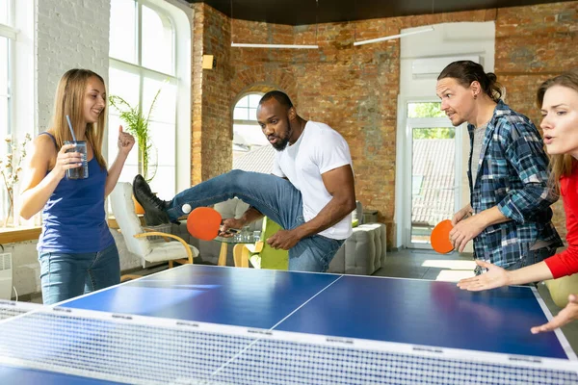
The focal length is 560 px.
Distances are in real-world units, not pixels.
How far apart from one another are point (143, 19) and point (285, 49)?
2.87 metres

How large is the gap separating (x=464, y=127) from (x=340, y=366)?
8783 millimetres

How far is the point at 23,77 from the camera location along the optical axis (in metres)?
5.95

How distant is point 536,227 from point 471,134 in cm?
51

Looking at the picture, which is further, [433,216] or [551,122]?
[433,216]

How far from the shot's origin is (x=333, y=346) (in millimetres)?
1477

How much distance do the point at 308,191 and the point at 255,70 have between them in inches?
301

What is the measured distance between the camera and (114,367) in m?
1.51

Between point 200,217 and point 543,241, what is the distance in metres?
1.66

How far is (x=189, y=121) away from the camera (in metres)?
9.00

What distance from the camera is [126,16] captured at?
7.84 metres

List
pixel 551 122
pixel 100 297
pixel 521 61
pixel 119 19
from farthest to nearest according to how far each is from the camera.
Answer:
pixel 521 61 → pixel 119 19 → pixel 100 297 → pixel 551 122

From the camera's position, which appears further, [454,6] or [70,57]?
[454,6]

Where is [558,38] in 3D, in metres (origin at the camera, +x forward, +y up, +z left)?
(8.94, 2.49, -4.33)

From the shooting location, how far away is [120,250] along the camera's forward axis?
7.14 metres

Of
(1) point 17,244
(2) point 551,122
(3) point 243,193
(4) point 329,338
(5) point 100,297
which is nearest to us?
(4) point 329,338

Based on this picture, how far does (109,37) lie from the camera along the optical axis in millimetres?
7086

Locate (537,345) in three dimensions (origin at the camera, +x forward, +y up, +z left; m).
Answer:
(1.52, -0.42, -0.68)

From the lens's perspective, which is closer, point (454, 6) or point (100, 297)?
point (100, 297)

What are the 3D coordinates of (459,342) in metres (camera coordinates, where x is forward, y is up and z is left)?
(1.55, -0.42, -0.47)

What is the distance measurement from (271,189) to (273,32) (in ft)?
25.6

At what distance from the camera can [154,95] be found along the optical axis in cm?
861

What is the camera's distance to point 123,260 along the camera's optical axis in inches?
285
